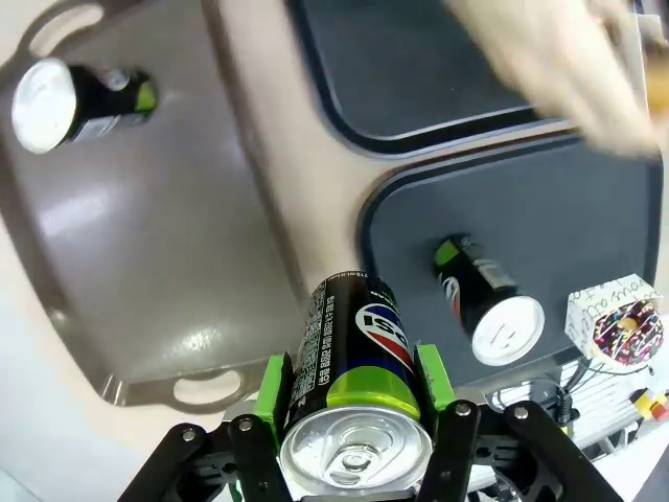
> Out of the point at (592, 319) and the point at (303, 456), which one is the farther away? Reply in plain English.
My answer is the point at (592, 319).
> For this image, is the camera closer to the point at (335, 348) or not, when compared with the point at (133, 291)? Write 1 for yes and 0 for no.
1
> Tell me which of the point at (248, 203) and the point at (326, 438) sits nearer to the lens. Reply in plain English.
The point at (326, 438) is nearer.
